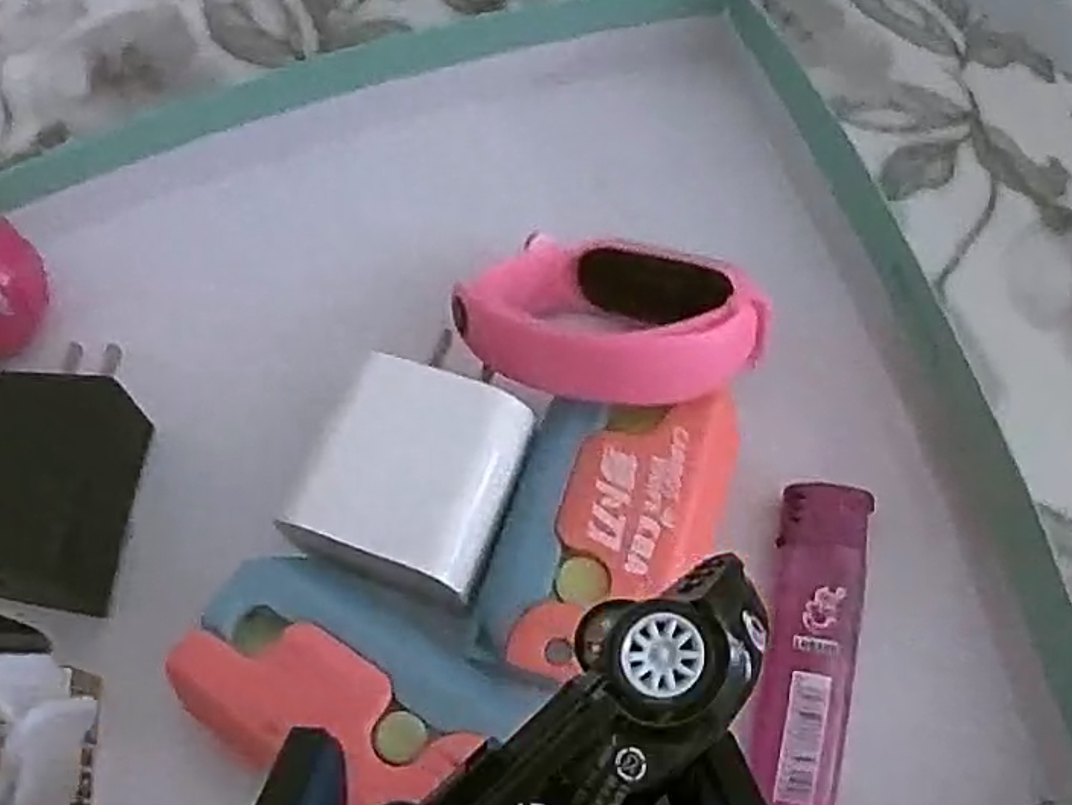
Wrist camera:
Question: narrower than 39 mm, the pink watch? Answer in JSON.
Answer: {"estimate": false}

Question: I'd like the distance from the camera to the purple lighter. I need it in mm. Answer in JSON.
Answer: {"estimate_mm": 181}

